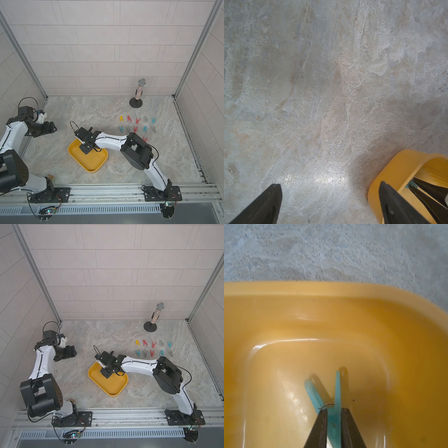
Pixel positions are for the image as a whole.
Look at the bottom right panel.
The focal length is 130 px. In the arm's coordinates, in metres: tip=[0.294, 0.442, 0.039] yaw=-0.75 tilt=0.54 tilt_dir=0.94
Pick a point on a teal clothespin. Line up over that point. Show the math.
Teal clothespin: at (337, 389)
Spot straight below the gripper: (335, 408)
Error right in the image: about 0.001 m
Error up in the image: about 0.015 m
Image right, in the arm's axes = (cos(yaw), sin(yaw)) = (cos(-0.75), sin(-0.75)) = (0.732, -0.682)
Image up, in the arm's axes = (-sin(yaw), cos(yaw)) = (0.682, 0.732)
Move = error right * image right + error up * image up = 0.001 * (0.732, -0.682) + 0.015 * (0.682, 0.732) = (0.011, 0.010) m
Goal = tip + move = (0.294, 0.442) + (0.011, 0.010) = (0.305, 0.452) m
Length of the move = sqrt(0.011^2 + 0.010^2) = 0.015 m
Already lined up (within 0.02 m)? 0.015 < 0.02, so yes
